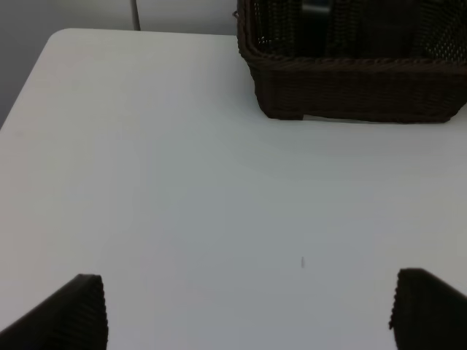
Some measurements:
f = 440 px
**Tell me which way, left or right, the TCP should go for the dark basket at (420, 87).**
right

